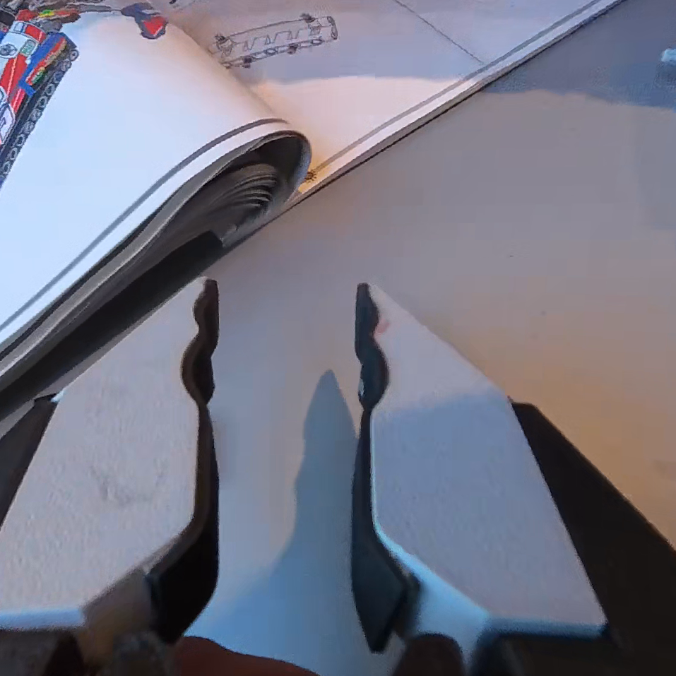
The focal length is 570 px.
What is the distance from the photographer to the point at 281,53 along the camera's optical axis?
0.824 ft

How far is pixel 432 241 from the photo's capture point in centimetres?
21.3

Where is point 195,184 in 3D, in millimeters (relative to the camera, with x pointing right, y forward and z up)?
(-44, 170, 46)

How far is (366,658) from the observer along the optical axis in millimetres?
153

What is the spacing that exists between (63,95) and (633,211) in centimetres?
20.5

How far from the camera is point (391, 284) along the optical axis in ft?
0.673

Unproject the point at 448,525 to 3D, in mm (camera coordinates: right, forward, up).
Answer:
(14, 75, -24)

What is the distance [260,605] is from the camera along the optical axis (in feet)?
0.517

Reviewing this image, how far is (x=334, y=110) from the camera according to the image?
0.236m

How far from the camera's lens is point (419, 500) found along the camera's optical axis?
77 mm

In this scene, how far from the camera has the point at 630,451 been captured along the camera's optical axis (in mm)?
179

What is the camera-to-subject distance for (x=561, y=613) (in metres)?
0.066

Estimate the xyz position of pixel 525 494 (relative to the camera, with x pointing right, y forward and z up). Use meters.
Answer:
(0.025, 0.080, -0.021)
